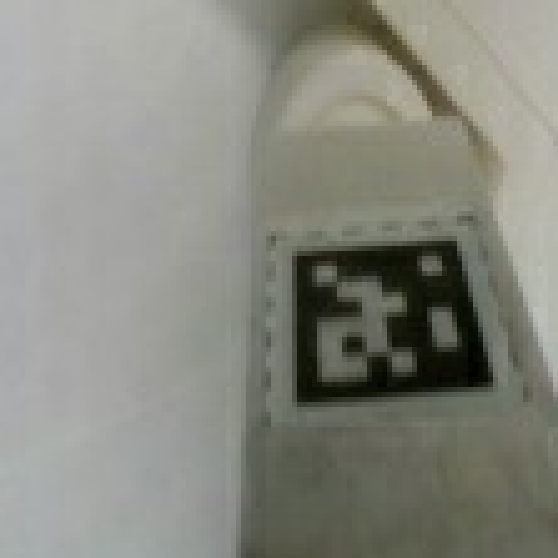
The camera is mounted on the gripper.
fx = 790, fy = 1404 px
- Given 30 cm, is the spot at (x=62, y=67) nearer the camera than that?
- yes
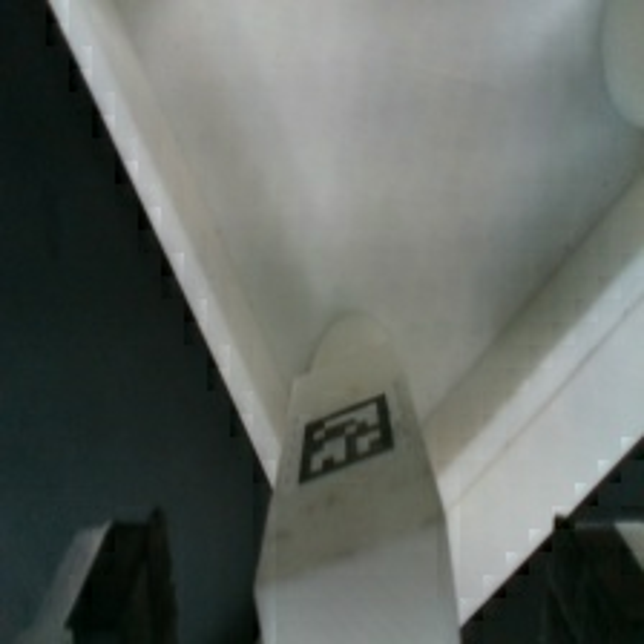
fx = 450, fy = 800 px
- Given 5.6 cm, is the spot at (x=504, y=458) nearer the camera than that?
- no
